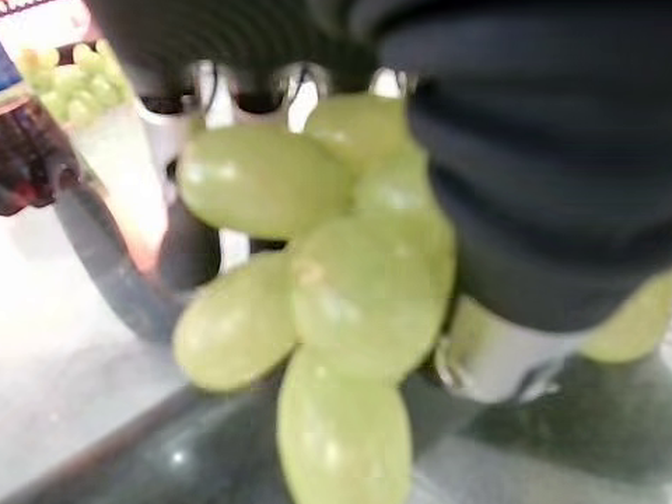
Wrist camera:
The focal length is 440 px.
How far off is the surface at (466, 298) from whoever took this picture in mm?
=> Approximately 78 mm.
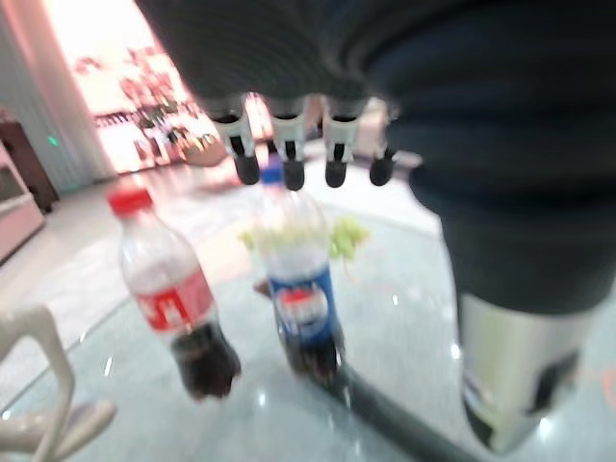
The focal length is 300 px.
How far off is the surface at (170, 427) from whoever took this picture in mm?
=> Approximately 293 mm.
